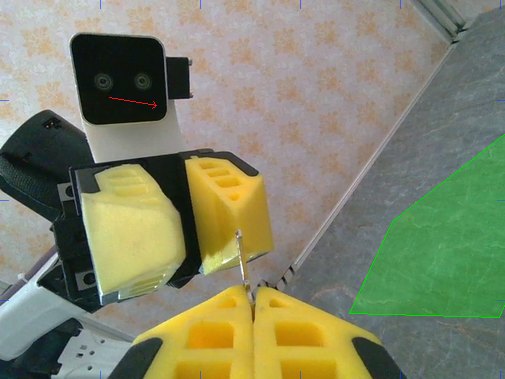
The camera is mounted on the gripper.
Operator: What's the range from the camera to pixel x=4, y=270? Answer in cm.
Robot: 63.7 centimeters.
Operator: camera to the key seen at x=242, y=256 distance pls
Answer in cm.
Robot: 9.8 centimeters.
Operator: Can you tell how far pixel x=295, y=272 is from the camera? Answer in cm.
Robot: 68.8 centimeters.
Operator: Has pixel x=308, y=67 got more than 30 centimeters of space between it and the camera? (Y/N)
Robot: Y.
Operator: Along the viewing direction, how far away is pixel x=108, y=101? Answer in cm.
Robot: 15.7 centimeters.
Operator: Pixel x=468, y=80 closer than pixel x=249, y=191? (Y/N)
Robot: N.
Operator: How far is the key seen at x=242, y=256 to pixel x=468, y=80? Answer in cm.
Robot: 60.5 centimeters.
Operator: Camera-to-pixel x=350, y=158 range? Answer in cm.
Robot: 72.8 centimeters.
